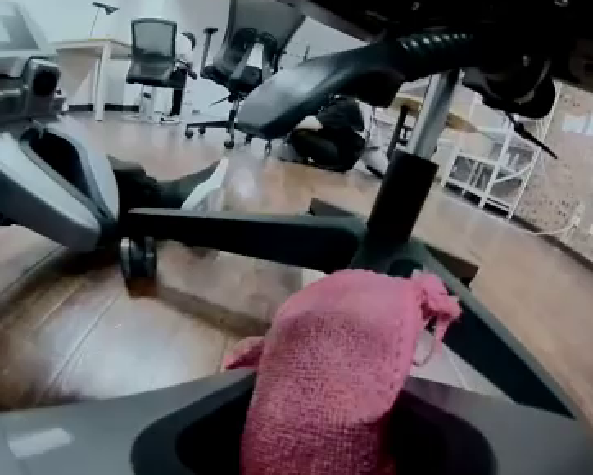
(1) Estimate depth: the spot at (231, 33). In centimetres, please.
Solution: ~135.7 centimetres
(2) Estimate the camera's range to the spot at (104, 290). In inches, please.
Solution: ~12.2 inches
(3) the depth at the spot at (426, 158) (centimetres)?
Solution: ~22.1 centimetres
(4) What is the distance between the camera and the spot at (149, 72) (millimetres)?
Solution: ~1955 millimetres
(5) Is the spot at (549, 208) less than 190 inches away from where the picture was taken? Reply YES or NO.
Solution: YES
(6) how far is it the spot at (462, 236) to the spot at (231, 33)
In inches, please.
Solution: ~72.8 inches
